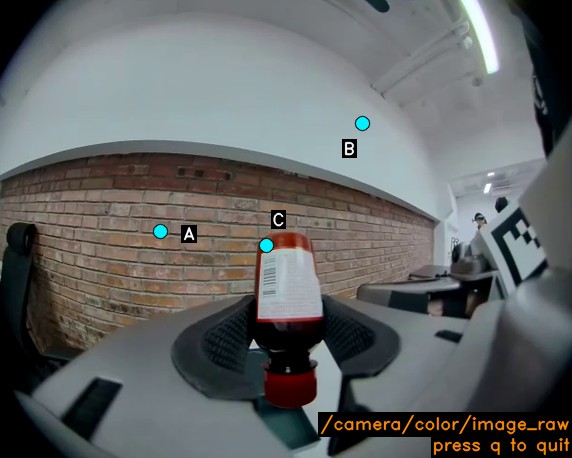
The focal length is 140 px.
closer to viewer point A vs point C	point C
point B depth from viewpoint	751 mm
